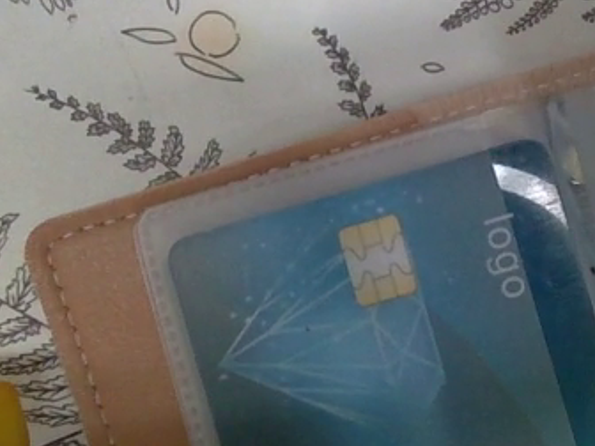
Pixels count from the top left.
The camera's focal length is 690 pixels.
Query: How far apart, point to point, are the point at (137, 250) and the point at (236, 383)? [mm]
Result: approximately 24mm
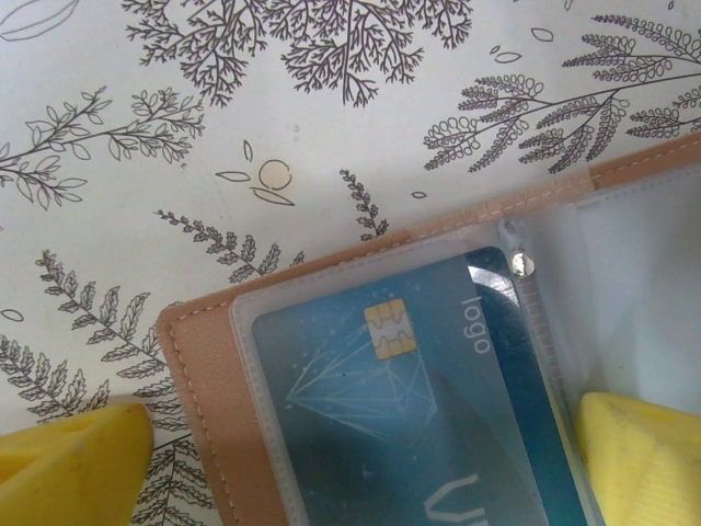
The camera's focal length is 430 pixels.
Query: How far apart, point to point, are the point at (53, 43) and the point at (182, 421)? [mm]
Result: approximately 94mm
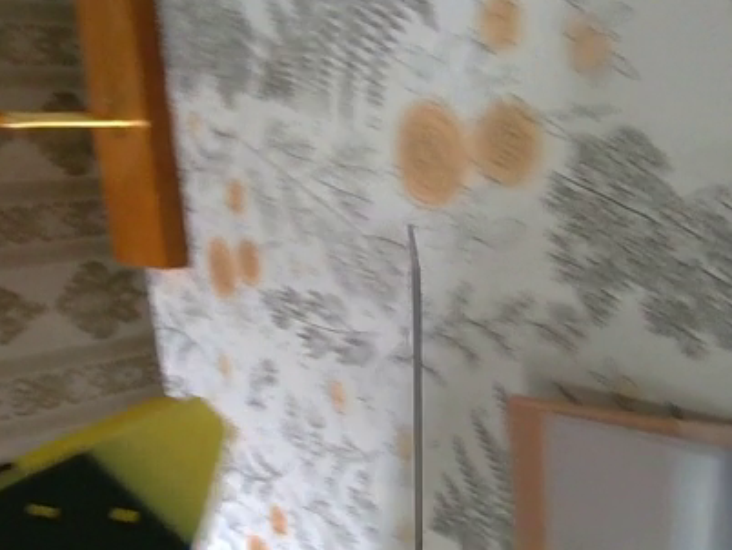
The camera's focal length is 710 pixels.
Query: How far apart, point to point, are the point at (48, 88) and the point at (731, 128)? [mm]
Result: approximately 570mm
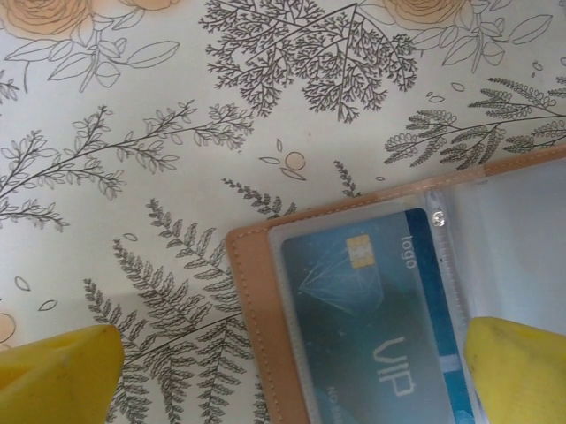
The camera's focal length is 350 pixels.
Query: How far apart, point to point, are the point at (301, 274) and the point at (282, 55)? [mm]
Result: approximately 85mm
